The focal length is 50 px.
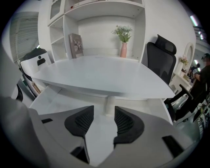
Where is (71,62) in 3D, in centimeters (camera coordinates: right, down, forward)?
(-28.0, -16.7, 34.8)

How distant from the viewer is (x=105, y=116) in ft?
0.583

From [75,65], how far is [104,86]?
10.88 inches

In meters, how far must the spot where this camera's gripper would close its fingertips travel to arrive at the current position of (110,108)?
0.099

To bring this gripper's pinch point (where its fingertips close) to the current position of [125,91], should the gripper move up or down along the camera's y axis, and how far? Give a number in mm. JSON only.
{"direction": "up", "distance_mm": 30}

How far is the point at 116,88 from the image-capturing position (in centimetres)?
13.1

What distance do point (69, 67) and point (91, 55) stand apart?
1.274 feet

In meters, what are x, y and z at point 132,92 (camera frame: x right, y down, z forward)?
(0.074, 0.026, 0.119)

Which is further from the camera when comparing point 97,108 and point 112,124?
point 97,108

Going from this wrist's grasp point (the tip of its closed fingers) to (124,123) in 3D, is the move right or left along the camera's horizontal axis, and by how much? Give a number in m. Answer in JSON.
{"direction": "right", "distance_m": 0.037}

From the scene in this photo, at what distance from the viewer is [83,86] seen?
0.435ft

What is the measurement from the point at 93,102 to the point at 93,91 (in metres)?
0.116

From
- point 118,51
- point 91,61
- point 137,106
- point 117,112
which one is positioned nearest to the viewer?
point 117,112

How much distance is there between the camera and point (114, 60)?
0.347 m

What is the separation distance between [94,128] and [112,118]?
0.256 feet

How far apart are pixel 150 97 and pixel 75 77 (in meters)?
0.258

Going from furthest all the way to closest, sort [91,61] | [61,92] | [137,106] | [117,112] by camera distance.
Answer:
[91,61], [61,92], [137,106], [117,112]

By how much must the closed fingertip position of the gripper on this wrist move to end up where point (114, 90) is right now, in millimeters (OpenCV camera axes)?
(31, -32, 18)

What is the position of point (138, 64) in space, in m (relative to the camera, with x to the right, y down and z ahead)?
(0.255, -0.134, 0.317)

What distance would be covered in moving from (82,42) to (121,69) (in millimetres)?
673

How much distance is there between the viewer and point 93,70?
0.218 meters

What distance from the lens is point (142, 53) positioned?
1.053 feet

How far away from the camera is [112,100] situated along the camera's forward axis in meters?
0.216

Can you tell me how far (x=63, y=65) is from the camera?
0.296 m

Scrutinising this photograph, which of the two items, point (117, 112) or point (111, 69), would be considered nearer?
point (117, 112)

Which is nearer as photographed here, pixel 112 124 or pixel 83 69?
pixel 112 124

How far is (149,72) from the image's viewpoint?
0.220 meters
